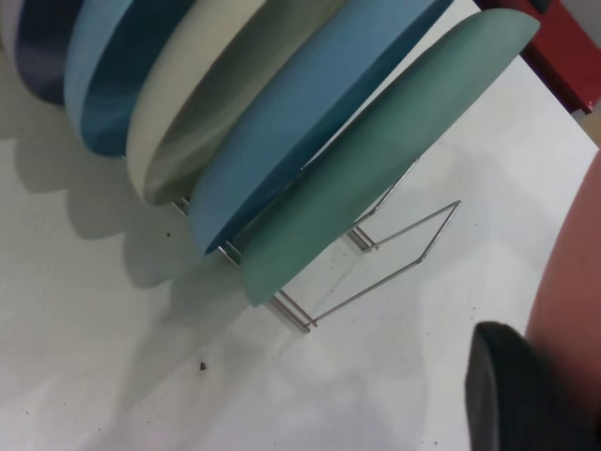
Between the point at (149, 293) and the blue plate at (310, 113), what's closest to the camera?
the blue plate at (310, 113)

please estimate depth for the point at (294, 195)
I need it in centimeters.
24.4 centimeters

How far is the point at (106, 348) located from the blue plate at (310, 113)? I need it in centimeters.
16.5 centimeters

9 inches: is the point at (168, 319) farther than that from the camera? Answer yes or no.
yes

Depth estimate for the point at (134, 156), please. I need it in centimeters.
24.0 centimeters

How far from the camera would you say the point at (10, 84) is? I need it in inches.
12.2 inches

